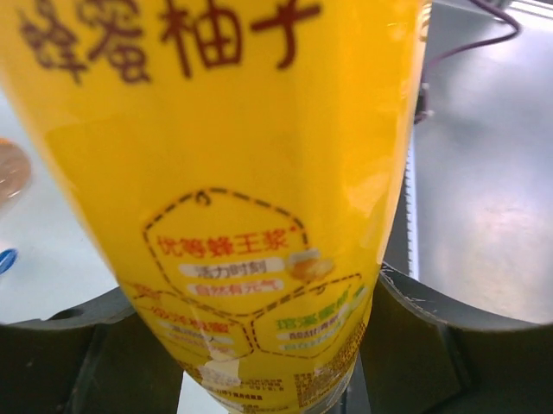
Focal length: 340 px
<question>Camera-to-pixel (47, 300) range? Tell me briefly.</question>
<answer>The depth is 28.0 cm.</answer>
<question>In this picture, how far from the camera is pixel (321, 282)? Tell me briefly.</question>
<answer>Looks like 6.2 cm.</answer>
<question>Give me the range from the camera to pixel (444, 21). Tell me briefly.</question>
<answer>It's 54.9 cm away.</answer>
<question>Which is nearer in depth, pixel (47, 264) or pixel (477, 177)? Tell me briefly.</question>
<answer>Looks like pixel (47, 264).</answer>
